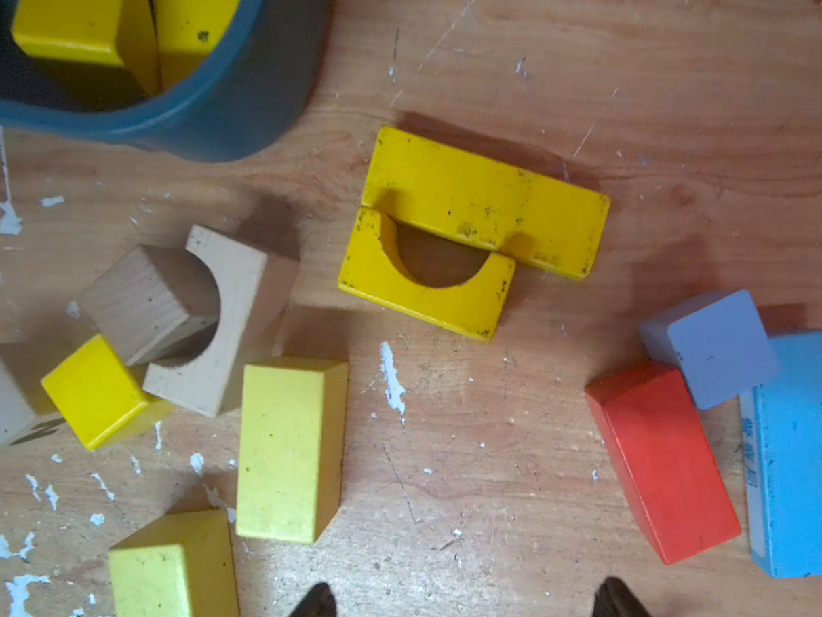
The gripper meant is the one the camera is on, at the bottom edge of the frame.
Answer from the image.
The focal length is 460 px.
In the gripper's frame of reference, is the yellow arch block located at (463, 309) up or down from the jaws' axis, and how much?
28 millimeters up.
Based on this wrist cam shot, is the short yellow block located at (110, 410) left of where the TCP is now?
yes
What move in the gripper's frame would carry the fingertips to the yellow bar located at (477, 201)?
You'd move 1 millimeter right, 57 millimeters up and 113 millimeters forward.
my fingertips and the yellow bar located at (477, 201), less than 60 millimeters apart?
no
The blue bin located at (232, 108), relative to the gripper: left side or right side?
Left, as far as I can tell.
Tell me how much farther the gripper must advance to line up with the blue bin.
92 millimeters more.
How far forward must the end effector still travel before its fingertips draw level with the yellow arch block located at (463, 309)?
Roughly 86 millimeters.
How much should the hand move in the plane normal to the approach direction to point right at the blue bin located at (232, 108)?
To center the blue bin located at (232, 108) on the tool axis, the gripper moves 74 millimeters left and 86 millimeters up.
